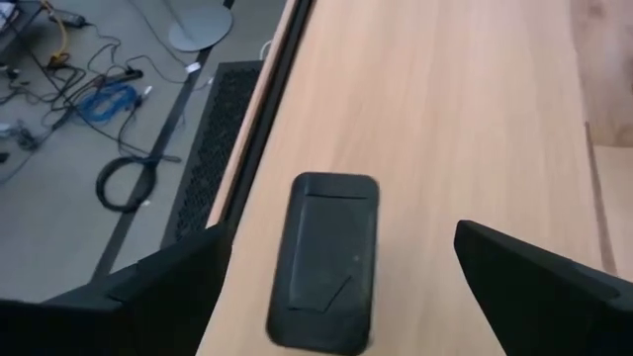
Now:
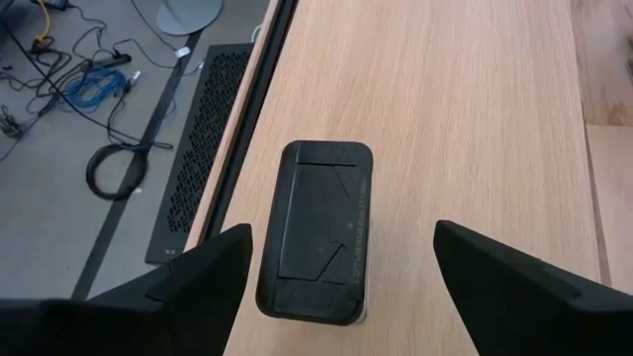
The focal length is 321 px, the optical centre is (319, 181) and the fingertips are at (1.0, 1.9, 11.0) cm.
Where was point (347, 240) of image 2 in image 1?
[355, 273]
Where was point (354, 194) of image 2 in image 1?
[361, 227]
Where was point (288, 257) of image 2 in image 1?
[297, 288]
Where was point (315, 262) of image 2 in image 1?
[323, 294]
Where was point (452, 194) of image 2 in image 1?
[458, 213]
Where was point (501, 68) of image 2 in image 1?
[505, 92]
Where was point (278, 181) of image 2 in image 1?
[288, 213]
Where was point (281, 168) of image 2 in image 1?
[291, 200]
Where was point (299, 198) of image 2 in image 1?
[308, 229]
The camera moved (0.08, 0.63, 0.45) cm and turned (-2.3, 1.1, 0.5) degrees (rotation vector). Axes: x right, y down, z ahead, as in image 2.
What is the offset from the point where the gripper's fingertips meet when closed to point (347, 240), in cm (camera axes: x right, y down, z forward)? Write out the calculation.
In image 1: (355, 273)
Lens distortion: small
Corrected for the turn = (355, 273) rotated by (2.3, -1.1, -0.5) degrees = (349, 259)
Shift in y = 259 - 240 = 19 px
Pixels from centre = 259 - 181 = 78 px
Depth = (focal length * move down - pixels from centre * move ahead) / shift = (321 * 0.63 - 78 * 0.45) / 19 = (202.23 - 35.1) / 19 = 167.13 / 19 = 8.8 cm
Right of the camera = (x - centre x) * depth / focal length = (347 - 319) * 8.8 / 321 = 0.8 cm
Down from the camera = (y - centre y) * depth / focal length = (240 - 181) * 8.8 / 321 = 1.6 cm
From the fingertips = (right, down, depth) - fingertips = (0.8, 1.6, 8.8) - (1.0, 1.9, 11.0) = (-0.2, -0.3, -2.2) cm
If I closed now, would that point be between the fingertips? yes
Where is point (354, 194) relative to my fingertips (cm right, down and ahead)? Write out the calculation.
In image 1: (361, 227)
Lens distortion: small
Corrected for the turn = (361, 227) rotated by (2.3, -1.1, -0.5) degrees = (355, 213)
Shift in y = 213 - 194 = 19 px
Pixels from centre = 213 - 181 = 32 px
Depth = (focal length * move down - pixels from centre * move ahead) / shift = (321 * 0.63 - 32 * 0.45) / 19 = (202.23 - 14.4) / 19 = 187.83 / 19 = 9.9 cm
Right of the camera = (x - centre x) * depth / focal length = (354 - 319) * 9.9 / 321 = 1.1 cm
Down from the camera = (y - centre y) * depth / focal length = (194 - 181) * 9.9 / 321 = 0.4 cm
From the fingertips = (right, down, depth) - fingertips = (1.1, 0.4, 9.9) - (1.0, 1.9, 11.0) = (0.1, -1.5, -1.1) cm
If I closed now, would that point be between the fingertips? maybe
